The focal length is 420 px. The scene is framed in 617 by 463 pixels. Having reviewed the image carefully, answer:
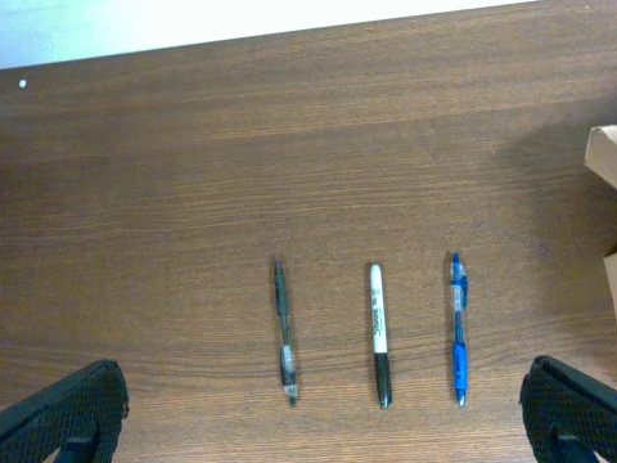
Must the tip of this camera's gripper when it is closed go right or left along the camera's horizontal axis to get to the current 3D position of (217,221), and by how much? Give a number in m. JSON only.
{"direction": "left", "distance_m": 0.103}

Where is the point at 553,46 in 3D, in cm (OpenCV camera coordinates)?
(29.2, -22.0, 48.1)

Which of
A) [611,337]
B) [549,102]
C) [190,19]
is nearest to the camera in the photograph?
[611,337]

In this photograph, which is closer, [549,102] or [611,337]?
[611,337]

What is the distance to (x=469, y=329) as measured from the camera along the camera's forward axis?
400mm

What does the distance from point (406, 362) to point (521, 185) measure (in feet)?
0.731

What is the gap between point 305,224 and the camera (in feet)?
1.492

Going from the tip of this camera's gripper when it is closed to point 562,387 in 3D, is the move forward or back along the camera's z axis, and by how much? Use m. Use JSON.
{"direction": "back", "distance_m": 0.018}

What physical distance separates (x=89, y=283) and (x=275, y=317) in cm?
21.2

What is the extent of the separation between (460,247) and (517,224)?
0.213ft

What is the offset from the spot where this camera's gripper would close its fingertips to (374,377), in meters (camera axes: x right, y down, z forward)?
(0.060, 0.107, 0.304)

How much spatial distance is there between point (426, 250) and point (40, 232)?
0.437m

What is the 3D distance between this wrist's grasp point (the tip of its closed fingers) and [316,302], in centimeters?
33.5

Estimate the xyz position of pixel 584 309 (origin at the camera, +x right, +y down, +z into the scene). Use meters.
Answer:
(0.268, 0.076, 0.391)

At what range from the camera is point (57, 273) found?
1.561 feet

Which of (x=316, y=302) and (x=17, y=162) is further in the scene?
(x=17, y=162)

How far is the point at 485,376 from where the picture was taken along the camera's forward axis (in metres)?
0.386

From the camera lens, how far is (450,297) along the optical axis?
16.20 inches

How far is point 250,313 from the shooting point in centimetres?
43.3

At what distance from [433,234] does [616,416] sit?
0.380 metres

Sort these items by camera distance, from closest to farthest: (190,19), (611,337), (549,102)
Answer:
(611,337) → (549,102) → (190,19)

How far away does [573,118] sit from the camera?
1.478 ft

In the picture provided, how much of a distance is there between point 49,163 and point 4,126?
92 millimetres

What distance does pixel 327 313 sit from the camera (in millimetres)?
423

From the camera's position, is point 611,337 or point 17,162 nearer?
point 611,337

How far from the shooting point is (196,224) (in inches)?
18.57

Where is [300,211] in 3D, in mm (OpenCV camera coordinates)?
(-9, -22, 460)
